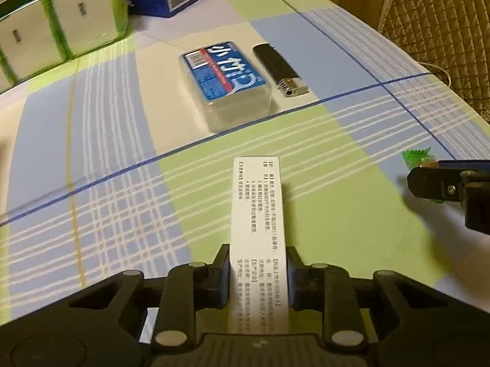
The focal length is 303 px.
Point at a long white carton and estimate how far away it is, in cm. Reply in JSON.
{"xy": [257, 229], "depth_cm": 14.0}
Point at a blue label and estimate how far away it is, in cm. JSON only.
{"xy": [225, 79], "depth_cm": 22.5}
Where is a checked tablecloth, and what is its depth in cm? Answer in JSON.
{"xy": [105, 172], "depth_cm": 21.2}
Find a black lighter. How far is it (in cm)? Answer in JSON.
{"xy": [279, 71], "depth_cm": 27.3}
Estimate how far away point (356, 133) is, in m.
0.239
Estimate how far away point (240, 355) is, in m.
0.056
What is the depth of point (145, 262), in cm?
17.3
